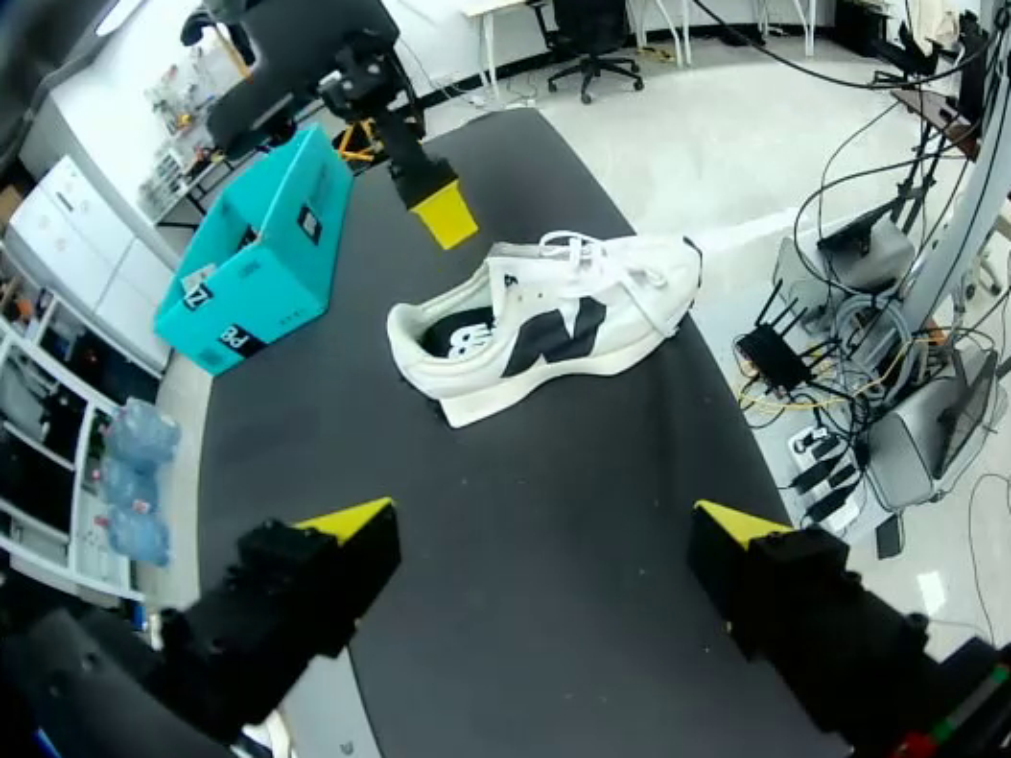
Q: Does moving the teal box at 267,240 to the image centre require decreasing its x-coordinate? Answer in JSON.
A: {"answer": "no"}
Q: Looking at a transparency of this image from the side where it reads correctly, is the teal box at 267,240 to the left or right? Answer in JSON.
A: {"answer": "left"}
